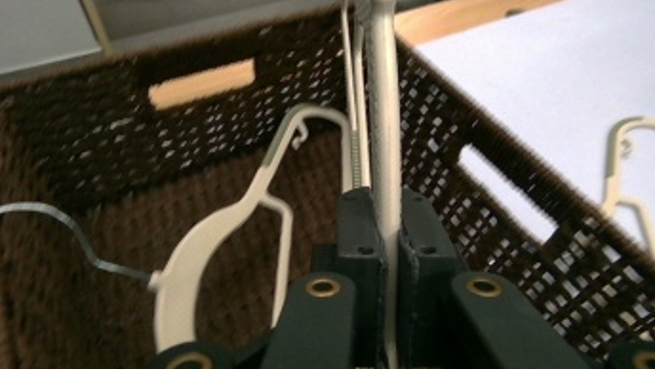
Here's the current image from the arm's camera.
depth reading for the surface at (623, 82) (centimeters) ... 49.6
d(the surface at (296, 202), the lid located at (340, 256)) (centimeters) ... not in frame
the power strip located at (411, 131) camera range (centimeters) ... no power strip visible
